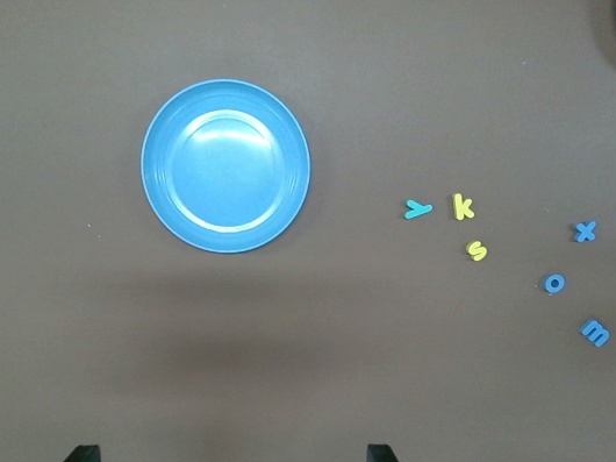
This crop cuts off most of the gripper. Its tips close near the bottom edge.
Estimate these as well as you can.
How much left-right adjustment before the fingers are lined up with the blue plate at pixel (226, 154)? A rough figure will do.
4 centimeters left.
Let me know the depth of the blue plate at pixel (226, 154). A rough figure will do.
Around 54 centimeters.
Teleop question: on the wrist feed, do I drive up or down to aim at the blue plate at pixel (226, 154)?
It has to go up to point at the blue plate at pixel (226, 154).
